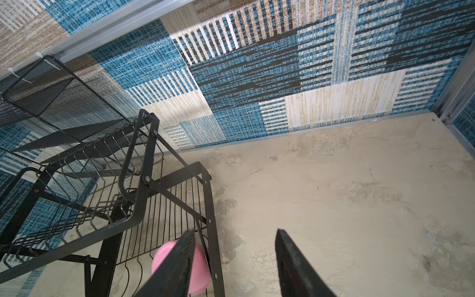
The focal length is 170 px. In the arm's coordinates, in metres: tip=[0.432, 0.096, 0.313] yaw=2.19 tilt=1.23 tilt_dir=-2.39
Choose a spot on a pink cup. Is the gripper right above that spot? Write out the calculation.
Pink cup: pixel (200, 279)
Where the gripper would land: (290, 287)
Offset right in the picture ≈ -0.148 m
Offset up in the picture ≈ 0.011 m
Picture right, in the arm's axes = (cos(yaw), sin(yaw)) = (cos(2.19), sin(2.19)) = (-0.580, 0.814)
Picture up, in the arm's axes = (-sin(yaw), cos(yaw)) = (-0.814, -0.580)
Move = offset right × picture right + offset up × picture up = -0.148 × (-0.580, 0.814) + 0.011 × (-0.814, -0.580) = (0.077, -0.127) m
Goal = tip + move = (0.432, 0.096) + (0.077, -0.127) = (0.509, -0.031) m
Distance to move = √(0.077² + (-0.127)²) = 0.149 m
Lined up (within 0.02 m)? 0.149 ≥ 0.02, so no
